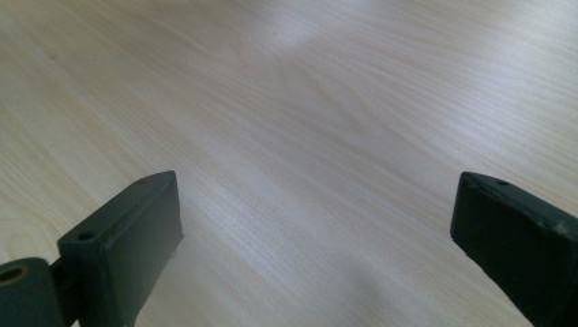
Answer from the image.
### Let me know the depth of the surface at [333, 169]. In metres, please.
Looks like 0.167 metres.

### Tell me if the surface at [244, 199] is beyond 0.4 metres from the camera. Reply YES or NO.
NO.

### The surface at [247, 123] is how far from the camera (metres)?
Approximately 0.182 metres.

